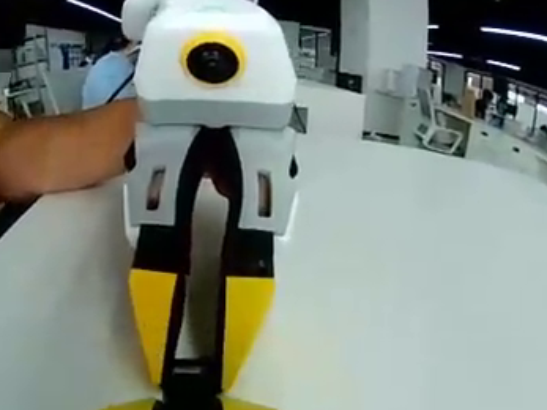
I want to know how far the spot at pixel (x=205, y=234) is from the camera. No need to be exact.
About 0.26 m from the camera.
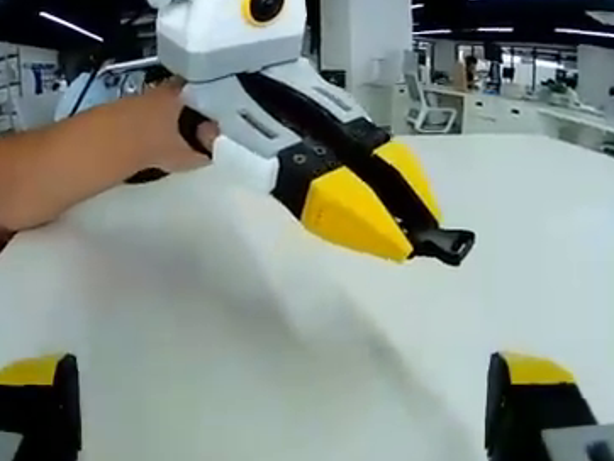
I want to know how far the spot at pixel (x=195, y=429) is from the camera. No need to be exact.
About 0.13 m from the camera.
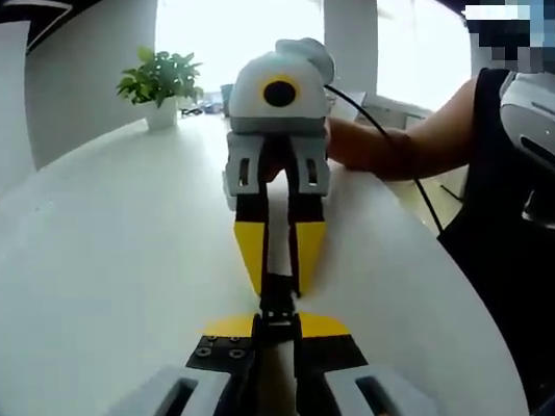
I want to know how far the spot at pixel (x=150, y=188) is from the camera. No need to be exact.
About 0.28 m from the camera.
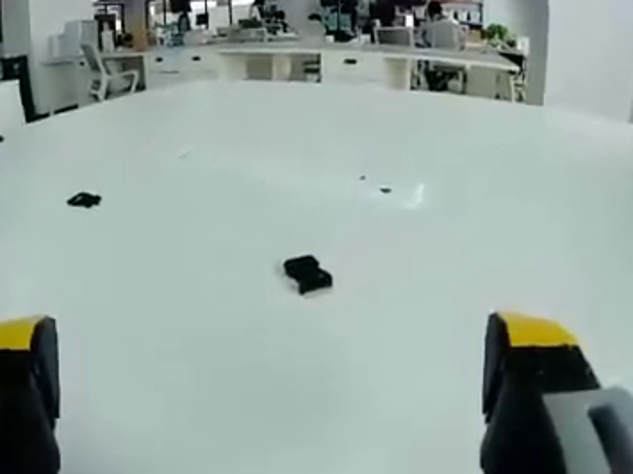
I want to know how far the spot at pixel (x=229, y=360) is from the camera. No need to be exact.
About 0.17 m from the camera.
